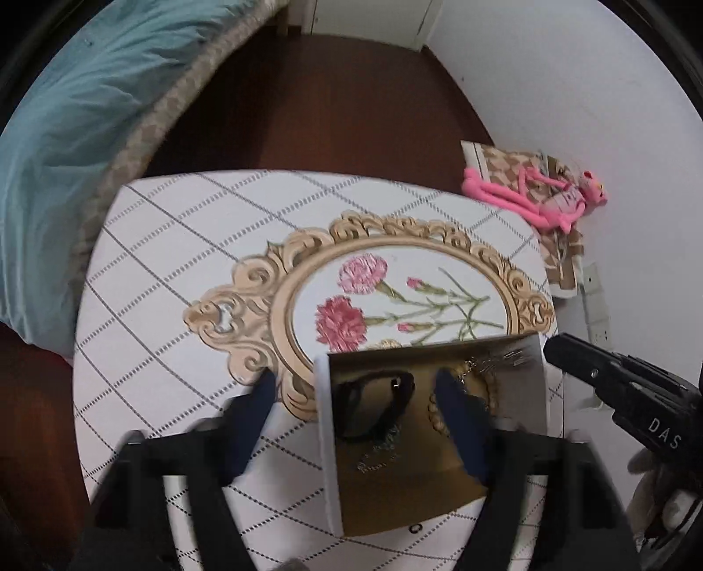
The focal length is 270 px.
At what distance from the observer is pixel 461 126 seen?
109.2cm

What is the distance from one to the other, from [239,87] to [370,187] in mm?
1213

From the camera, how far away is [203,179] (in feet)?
0.780

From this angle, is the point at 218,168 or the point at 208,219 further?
the point at 218,168

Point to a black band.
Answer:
(374, 406)

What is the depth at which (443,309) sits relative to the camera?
24.8cm

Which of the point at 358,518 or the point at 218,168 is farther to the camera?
the point at 218,168

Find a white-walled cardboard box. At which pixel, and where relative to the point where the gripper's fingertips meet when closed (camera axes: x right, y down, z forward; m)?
(327, 439), offset (-0.014, 0.042, 0.002)

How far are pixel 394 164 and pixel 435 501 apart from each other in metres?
0.983

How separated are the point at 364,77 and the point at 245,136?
0.779 m

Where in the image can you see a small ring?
[395,384]

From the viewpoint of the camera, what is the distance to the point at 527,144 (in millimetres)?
772

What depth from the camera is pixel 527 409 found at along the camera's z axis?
7.25 inches

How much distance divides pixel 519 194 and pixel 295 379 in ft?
2.684

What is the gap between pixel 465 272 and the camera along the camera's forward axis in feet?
0.873

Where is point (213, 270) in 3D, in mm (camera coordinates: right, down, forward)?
(-124, -25, 215)

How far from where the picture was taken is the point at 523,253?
11.70 inches

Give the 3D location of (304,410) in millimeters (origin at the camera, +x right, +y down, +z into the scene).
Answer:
(-39, 89, 198)

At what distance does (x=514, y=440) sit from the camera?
6.5 cm

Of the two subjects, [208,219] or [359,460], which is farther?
[208,219]
